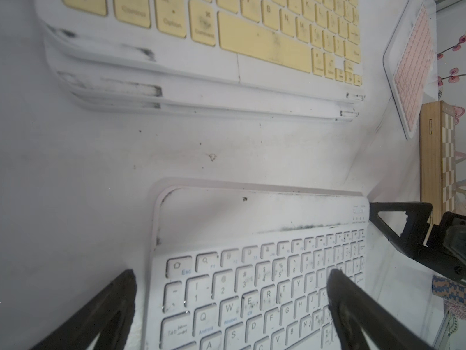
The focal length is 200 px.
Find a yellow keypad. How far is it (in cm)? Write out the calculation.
Location: (177, 26)
Edges: (156, 19), (185, 17)
Size in pixels = √((185 − 156)² + (19 − 17)²) = 29 px
True size ≈ 1.4 cm
Distance = focal length × true size ÷ size in pixels = 200 × 1.4 ÷ 29 = 9.7 cm
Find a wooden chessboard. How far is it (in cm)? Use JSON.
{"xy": [437, 192], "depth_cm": 35.3}
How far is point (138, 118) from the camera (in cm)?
9.8
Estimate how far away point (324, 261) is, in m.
0.178
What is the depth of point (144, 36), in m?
0.084
